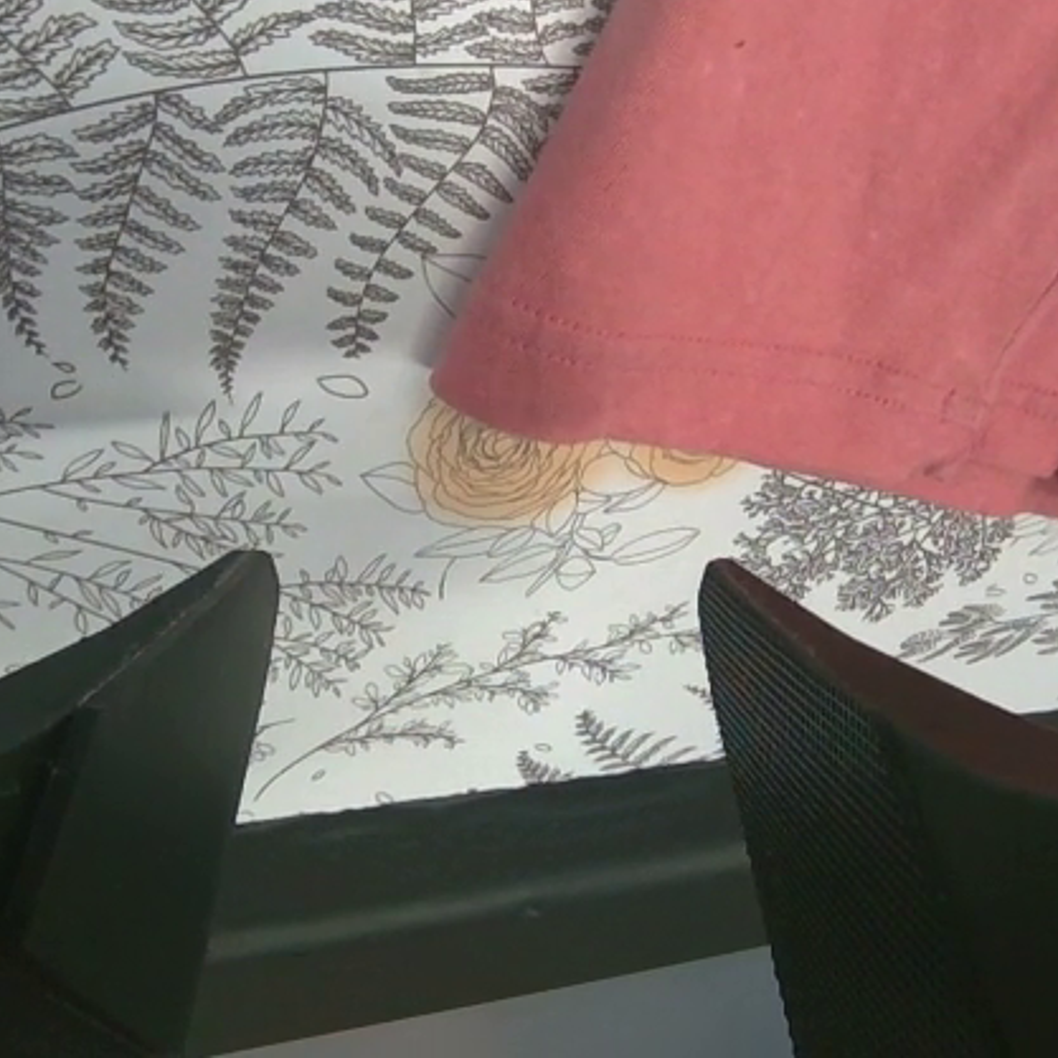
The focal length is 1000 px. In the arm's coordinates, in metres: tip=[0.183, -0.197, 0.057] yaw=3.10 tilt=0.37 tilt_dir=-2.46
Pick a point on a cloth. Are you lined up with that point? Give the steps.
Cloth: at (922, 196)
Going straight down, the gripper lands at: (412, 415)
Gap right in the image ≈ 0.095 m
Gap up in the image ≈ 0.035 m
Image right, in the arm's axes = (cos(yaw), sin(yaw)) = (cos(3.10), sin(3.10)) = (-0.999, 0.042)
Image up, in the arm's axes = (-sin(yaw), cos(yaw)) = (-0.042, -0.999)
Move = gap right × image right + gap up × image up = 0.095 × (-0.999, 0.042) + 0.035 × (-0.042, -0.999) = (-0.096, -0.031) m
New position = tip + move = (0.183, -0.197) + (-0.096, -0.031) = (0.087, -0.228) m
Distance to move = √((-0.096)² + (-0.031)²) = 0.101 m
Lined up (within 0.02 m)? 0.101 ≥ 0.02, so no
